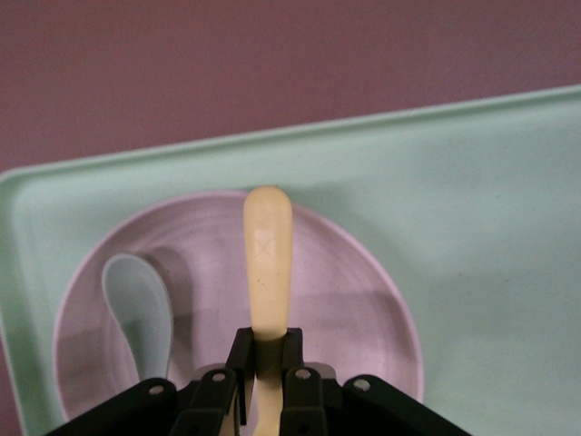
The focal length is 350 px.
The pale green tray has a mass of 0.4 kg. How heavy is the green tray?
The green tray has a mass of 0.4 kg.
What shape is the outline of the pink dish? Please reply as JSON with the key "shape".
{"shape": "round"}
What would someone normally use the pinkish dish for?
serving or holding food
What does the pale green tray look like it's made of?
The pale green tray appears to be made of plastic.
Give me the depth of the spot at x=269, y=259.
13.6 centimeters.
